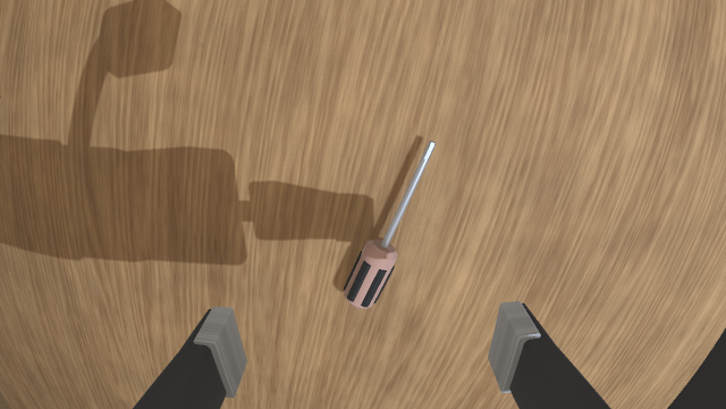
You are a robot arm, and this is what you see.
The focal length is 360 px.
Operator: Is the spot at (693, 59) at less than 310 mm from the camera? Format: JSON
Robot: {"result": true}
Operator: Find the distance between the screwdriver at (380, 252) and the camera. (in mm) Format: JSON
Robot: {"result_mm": 197}
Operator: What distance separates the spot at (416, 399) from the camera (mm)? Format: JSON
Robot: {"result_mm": 264}
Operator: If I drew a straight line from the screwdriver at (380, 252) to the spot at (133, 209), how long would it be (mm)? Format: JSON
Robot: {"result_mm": 172}
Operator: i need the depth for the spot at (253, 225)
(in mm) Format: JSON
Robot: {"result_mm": 215}
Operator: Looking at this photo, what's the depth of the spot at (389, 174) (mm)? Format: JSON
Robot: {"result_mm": 200}
